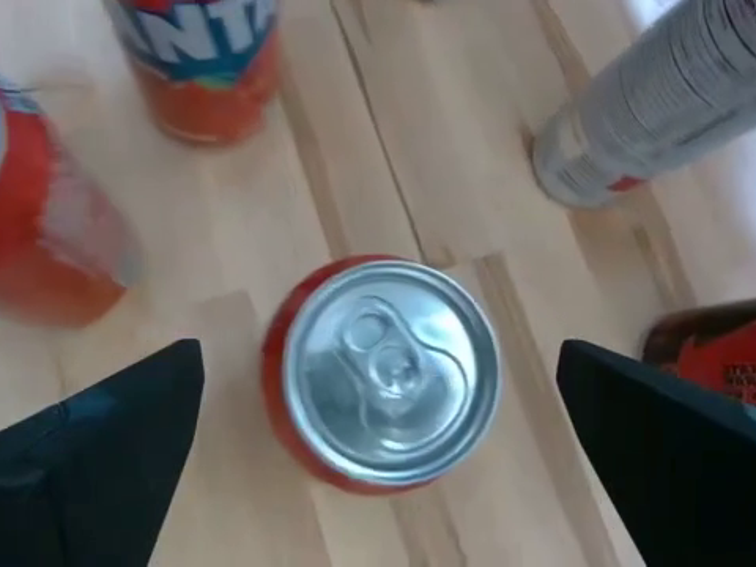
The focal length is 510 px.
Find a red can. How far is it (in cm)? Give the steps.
Position in the image: (385, 374)
Endpoints: (262, 374), (500, 374)
Apparent span = 500 - 262 = 238 px
True span: about 6.0 cm
Depth = focal length * true span / apparent span = 510 * 6.0 / 238 = 12.9 cm
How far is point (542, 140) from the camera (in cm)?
27.1
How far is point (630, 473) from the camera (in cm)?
8.5
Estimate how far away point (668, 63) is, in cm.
18.5
